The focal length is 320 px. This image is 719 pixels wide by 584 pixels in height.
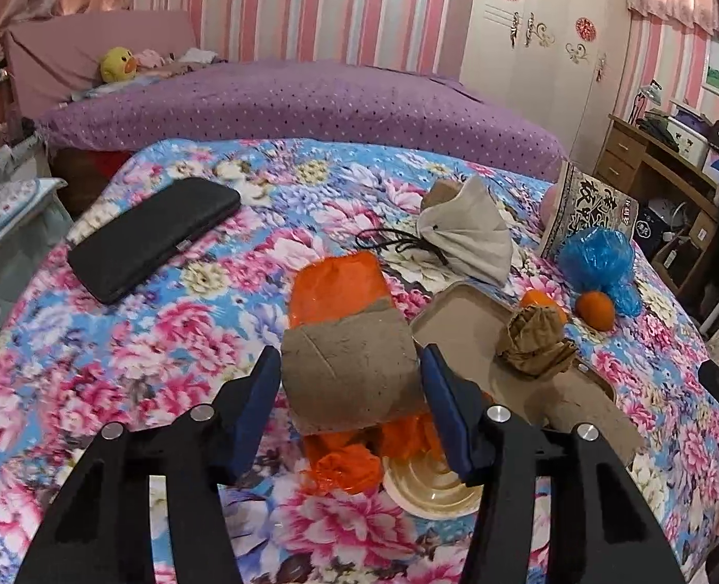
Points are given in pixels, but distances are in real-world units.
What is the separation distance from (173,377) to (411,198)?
26.6 centimetres

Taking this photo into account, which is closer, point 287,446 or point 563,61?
point 287,446

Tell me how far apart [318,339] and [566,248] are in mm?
234

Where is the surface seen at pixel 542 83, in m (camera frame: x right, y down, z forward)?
(1.442, -1.574, 1.775)

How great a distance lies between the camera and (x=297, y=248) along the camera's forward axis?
0.772 feet

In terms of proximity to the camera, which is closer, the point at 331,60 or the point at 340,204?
the point at 340,204

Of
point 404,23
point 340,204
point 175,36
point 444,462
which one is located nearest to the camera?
point 444,462

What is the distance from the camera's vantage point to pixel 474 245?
0.232 m

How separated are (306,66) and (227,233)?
186.0 cm

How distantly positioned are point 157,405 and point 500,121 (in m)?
1.142

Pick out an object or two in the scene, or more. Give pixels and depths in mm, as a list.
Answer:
- floral bedspread (142, 338): 155 mm
- paper cup (427, 490): 114 mm
- orange plastic bag (335, 281): 194 mm
- crumpled brown paper wad (535, 341): 157 mm
- flat cardboard tray (458, 317): 206 mm

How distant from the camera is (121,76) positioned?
0.999 meters

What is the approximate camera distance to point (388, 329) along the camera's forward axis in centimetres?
12.3

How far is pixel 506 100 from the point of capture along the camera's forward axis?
75.09 inches

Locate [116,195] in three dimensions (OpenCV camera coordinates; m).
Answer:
(-0.250, -0.096, 0.249)

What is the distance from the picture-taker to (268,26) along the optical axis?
1910 mm

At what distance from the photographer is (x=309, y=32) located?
199.5cm

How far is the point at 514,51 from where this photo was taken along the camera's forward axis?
5.343ft
